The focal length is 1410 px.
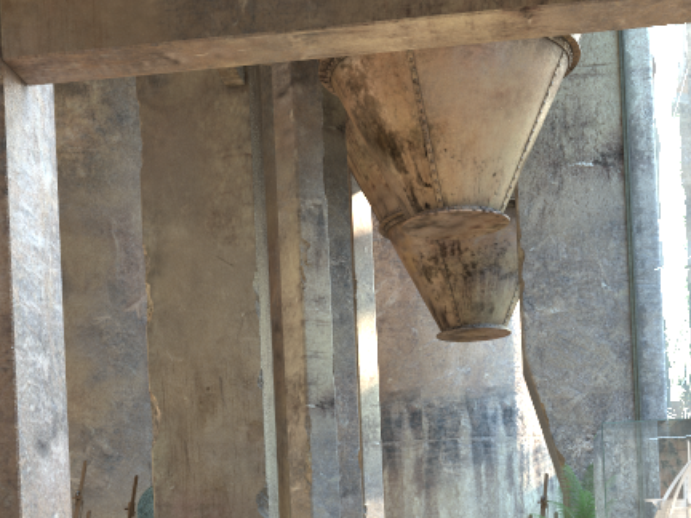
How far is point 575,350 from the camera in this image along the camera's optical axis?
1247cm

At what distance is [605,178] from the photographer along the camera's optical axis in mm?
12783

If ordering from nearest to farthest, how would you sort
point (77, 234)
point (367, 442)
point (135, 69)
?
point (135, 69), point (367, 442), point (77, 234)

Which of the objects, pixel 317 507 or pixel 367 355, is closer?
pixel 317 507

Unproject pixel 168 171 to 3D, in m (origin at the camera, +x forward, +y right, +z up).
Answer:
(13.84, -1.67, 0.79)

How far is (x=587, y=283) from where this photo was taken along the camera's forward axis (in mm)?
12594

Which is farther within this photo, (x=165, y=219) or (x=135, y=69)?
(x=165, y=219)

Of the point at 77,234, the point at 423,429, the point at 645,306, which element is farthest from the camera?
the point at 645,306

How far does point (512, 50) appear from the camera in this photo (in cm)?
1067

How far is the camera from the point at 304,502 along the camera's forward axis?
12.1 m

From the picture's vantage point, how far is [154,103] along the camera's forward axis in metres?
14.0

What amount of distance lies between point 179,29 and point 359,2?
79 cm

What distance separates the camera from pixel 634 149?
26.2 meters

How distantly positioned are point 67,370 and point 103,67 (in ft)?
46.1

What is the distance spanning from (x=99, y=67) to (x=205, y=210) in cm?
694

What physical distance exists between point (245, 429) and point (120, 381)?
7.64 m

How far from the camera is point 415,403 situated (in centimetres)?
1953

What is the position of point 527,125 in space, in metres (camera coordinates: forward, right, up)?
(10.95, 1.34, 0.95)

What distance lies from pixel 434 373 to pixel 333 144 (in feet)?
18.6

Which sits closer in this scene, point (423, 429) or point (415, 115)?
point (415, 115)

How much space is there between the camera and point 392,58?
35.1 ft

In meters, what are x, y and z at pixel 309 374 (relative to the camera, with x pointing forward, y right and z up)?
(12.32, -0.31, -0.99)

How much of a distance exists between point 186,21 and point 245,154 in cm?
723
